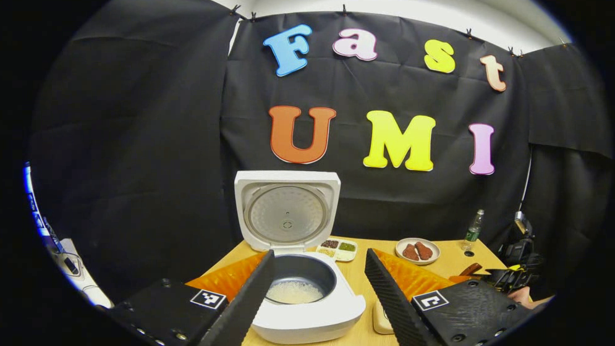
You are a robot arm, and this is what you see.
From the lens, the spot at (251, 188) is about 39.8 centimeters away.
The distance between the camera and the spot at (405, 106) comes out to 77.4 centimeters.
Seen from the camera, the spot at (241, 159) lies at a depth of 92.1 centimeters.
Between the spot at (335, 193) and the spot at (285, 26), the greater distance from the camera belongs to the spot at (285, 26).
